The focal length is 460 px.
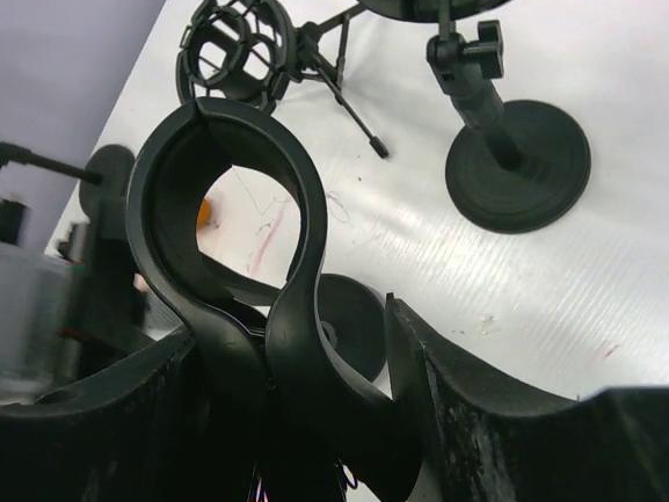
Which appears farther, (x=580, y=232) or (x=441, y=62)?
(x=580, y=232)

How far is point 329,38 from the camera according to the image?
0.496m

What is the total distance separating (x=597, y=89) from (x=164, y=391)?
388 millimetres

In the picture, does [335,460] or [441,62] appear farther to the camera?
[441,62]

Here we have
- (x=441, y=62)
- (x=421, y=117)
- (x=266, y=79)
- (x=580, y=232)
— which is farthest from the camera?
(x=421, y=117)

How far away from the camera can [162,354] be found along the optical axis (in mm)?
98

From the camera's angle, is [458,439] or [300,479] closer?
[458,439]

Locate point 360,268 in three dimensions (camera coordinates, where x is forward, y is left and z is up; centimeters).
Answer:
(43.0, -2.4, -1.6)

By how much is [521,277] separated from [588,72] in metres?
0.171

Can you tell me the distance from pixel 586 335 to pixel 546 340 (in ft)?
0.087

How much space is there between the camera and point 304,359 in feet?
0.318

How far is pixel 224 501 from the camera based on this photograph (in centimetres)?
9.6

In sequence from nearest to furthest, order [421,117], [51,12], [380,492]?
[380,492] → [421,117] → [51,12]

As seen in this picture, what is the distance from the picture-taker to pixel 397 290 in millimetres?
407

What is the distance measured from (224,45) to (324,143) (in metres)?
0.186

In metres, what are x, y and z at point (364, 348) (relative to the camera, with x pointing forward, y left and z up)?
(0.402, -0.026, -0.086)

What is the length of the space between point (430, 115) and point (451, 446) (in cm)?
38.8

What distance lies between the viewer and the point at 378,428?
9.7 centimetres

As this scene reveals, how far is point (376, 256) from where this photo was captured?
424 mm

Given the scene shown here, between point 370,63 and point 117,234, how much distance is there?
35.1 cm

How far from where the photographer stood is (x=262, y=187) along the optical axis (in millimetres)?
508

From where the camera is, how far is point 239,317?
10.5 cm

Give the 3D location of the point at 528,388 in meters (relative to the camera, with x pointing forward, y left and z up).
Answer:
(0.079, -0.033, -0.024)
